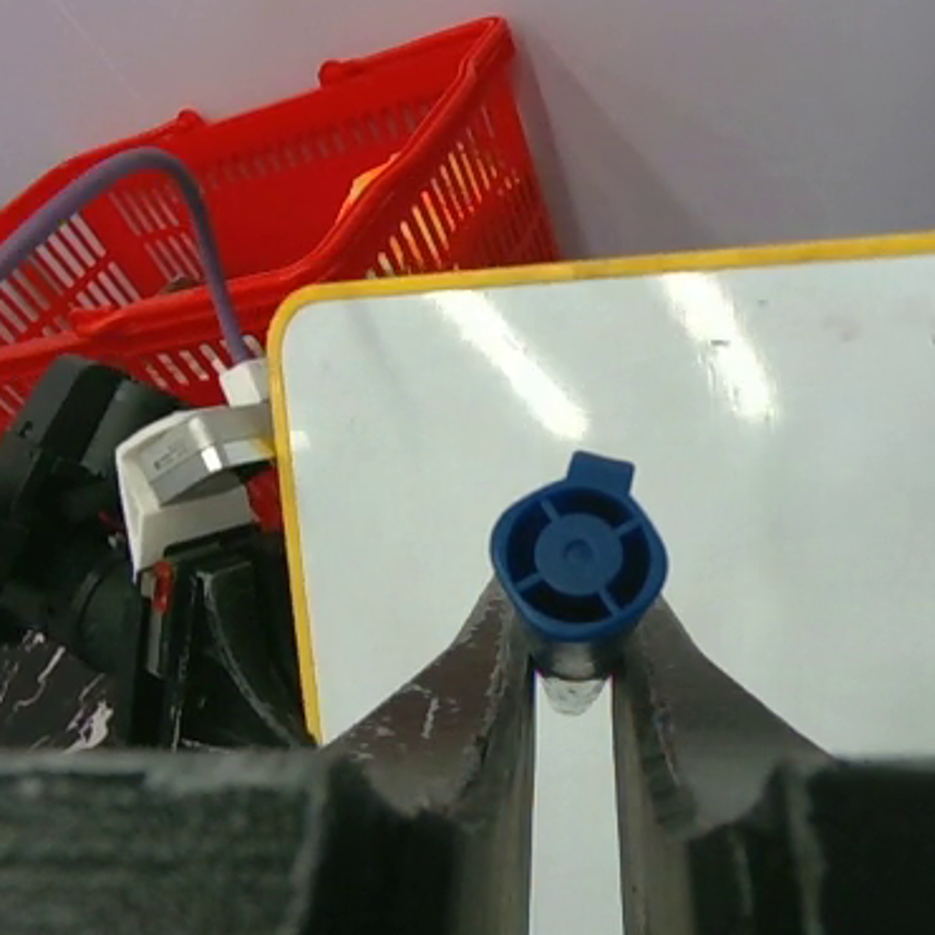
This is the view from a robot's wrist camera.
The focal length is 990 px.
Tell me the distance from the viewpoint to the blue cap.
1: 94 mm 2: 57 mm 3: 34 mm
1
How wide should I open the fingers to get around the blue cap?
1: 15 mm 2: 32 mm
1
